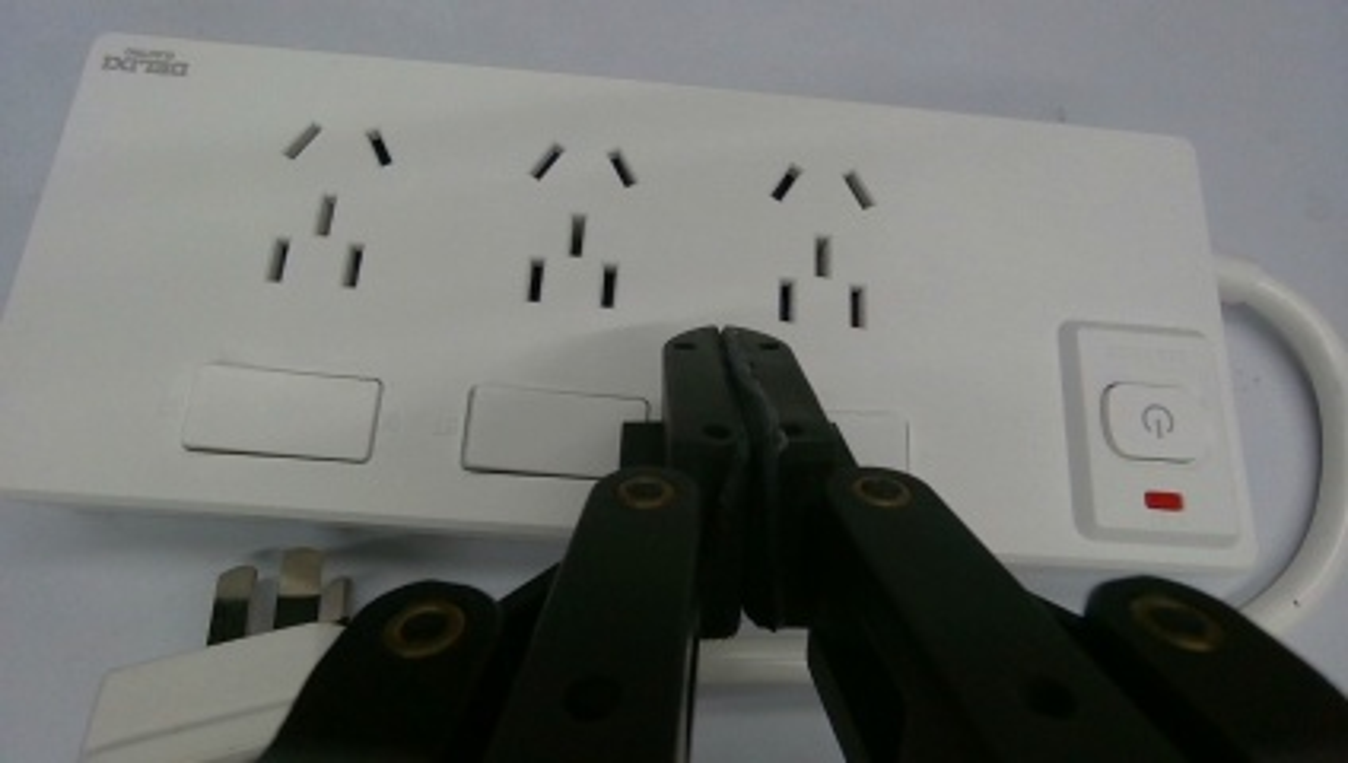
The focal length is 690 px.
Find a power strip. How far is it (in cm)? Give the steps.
Position in the image: (376, 259)
Opposite edges: (25, 264), (1223, 351)
Size in pixels = sqrt((1223 - 25)^2 + (351 - 264)^2) = 1201 px
True size: about 20.8 cm
Distance = focal length * true size / size in pixels = 690 * 20.8 / 1201 = 12.0 cm
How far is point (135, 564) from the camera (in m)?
0.13
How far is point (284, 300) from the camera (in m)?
0.12
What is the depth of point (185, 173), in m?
0.12
